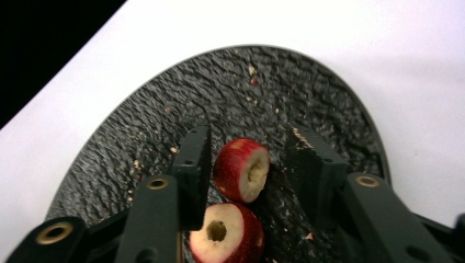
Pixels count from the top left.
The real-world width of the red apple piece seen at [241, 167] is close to 27 millimeters.
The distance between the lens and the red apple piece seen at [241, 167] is 105 millimeters.
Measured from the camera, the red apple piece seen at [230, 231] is 95 millimeters away.
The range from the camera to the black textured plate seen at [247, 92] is 156 millimeters.
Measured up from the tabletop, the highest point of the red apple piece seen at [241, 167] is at 37 millimeters.
